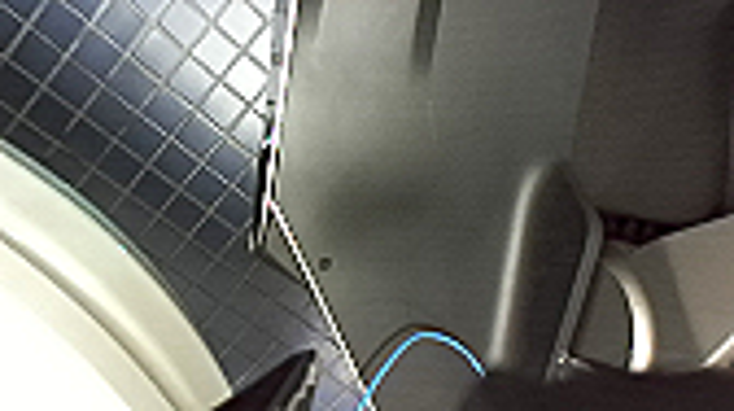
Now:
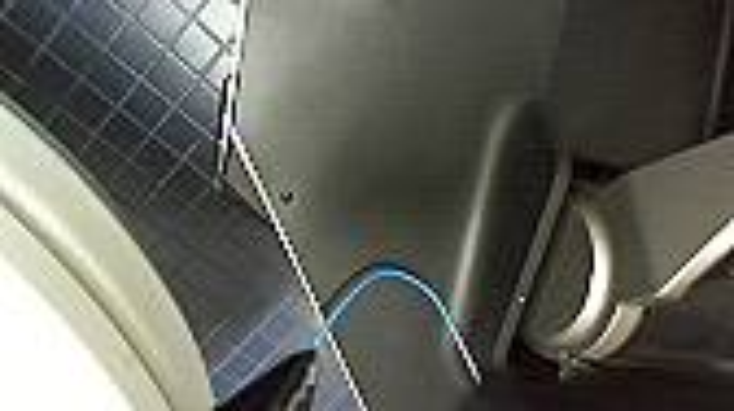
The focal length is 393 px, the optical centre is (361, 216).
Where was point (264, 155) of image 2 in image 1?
[302, 226]
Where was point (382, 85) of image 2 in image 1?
[413, 155]
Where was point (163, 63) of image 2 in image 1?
[192, 122]
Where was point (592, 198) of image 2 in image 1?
[626, 260]
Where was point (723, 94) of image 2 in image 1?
out of view
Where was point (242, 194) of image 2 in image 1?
[281, 262]
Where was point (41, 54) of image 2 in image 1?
[79, 120]
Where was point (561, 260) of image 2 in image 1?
[599, 321]
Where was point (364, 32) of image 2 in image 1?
[396, 108]
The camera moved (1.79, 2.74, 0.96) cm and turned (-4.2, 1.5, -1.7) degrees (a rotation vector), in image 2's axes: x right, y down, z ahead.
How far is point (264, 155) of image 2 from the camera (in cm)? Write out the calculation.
Match in image 1: (302, 226)
Lens distortion: small
Corrected for the turn = (302, 226) rotated by (4.2, -1.5, 1.7) degrees = (292, 195)
Parallax in y = 195 - 155 = 40 px
Pixels from centre = 195 - 216 = -21 px
Depth = (focal length · move down - pixels from centre · move ahead) / parallax = (393 · 2.74 - (-21) · 0.96) / 40 = (1076.82 - (-20.16)) / 40 = 1096.98 / 40 = 27.4 cm
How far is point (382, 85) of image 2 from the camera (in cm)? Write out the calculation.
Match in image 1: (413, 155)
Lens distortion: small
Corrected for the turn = (413, 155) rotated by (4.2, -1.5, 1.7) degrees = (405, 127)
Parallax in y = 127 - 85 = 42 px
Pixels from centre = 127 - 216 = -89 px
Depth = (focal length · move down - pixels from centre · move ahead) / parallax = (393 · 2.74 - (-89) · 0.96) / 42 = (1076.82 - (-85.44)) / 42 = 1162.26 / 42 = 27.7 cm
